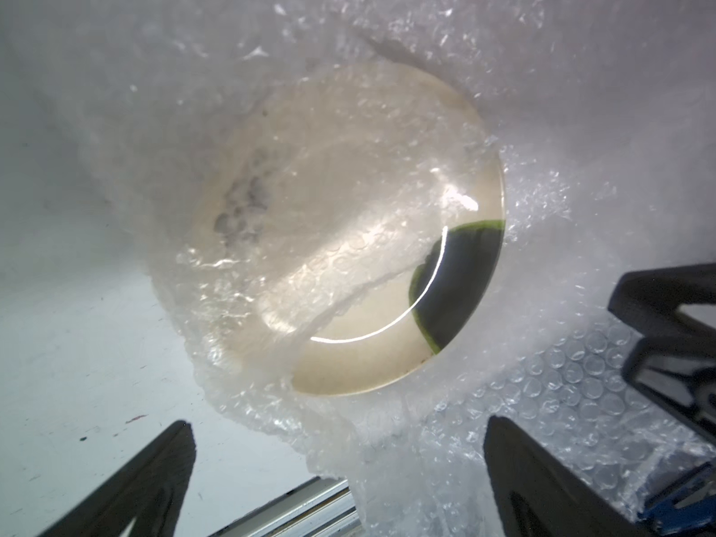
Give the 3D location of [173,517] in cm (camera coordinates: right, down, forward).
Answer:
(-5.2, 6.5, 8.2)

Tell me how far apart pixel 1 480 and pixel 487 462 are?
0.23 m

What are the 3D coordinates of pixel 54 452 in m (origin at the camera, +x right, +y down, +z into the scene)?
(-0.154, 0.087, 0.146)

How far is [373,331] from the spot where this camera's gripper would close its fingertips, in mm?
89

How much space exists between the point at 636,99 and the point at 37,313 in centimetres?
31.7

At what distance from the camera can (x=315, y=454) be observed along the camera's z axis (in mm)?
210

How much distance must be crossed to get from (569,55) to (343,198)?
0.430 feet

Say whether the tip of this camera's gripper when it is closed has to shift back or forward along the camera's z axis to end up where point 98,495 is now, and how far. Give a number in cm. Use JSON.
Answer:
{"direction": "back", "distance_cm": 3.3}

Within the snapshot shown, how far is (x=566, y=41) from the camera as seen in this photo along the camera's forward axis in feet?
0.49

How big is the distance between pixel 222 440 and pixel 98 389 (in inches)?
2.87

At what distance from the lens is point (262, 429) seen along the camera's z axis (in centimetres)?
18.6

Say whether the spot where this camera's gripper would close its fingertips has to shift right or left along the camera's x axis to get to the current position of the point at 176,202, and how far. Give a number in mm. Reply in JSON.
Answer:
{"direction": "left", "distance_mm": 70}

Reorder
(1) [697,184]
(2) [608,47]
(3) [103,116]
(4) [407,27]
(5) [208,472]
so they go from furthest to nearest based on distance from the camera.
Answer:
(1) [697,184]
(5) [208,472]
(2) [608,47]
(4) [407,27]
(3) [103,116]

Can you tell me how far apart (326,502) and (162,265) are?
21.9cm

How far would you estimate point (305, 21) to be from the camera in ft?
0.36

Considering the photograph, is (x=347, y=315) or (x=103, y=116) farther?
(x=347, y=315)

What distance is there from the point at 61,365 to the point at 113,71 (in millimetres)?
120

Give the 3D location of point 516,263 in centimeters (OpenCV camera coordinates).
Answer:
(10.2, -0.3, 20.0)

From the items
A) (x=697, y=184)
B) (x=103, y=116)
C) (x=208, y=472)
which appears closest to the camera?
(x=103, y=116)

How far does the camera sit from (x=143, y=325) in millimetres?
135

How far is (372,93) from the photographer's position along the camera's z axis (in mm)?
127

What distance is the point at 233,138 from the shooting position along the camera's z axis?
0.383 feet

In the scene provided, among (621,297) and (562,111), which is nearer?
(621,297)

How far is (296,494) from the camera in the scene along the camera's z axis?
8.91 inches

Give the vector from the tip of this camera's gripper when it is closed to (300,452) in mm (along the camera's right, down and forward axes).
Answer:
(-36, 69, 112)

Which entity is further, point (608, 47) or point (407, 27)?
point (608, 47)

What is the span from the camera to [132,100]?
10.2cm
